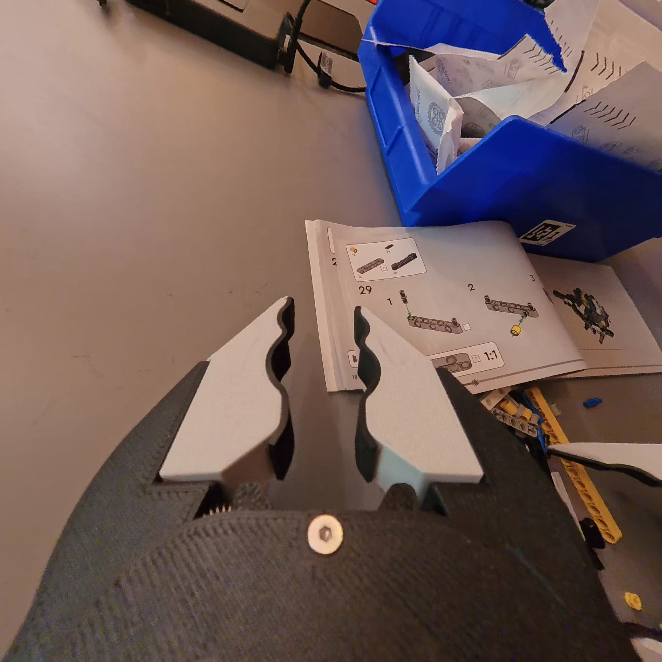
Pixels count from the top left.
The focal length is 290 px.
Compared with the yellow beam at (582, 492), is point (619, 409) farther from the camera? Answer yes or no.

Yes.

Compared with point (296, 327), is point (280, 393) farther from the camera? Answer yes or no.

No.

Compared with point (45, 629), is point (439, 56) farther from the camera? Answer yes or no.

Yes.

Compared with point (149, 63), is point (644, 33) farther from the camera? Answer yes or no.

No.

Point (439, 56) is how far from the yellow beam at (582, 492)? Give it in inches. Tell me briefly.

Roughly 13.7 in.

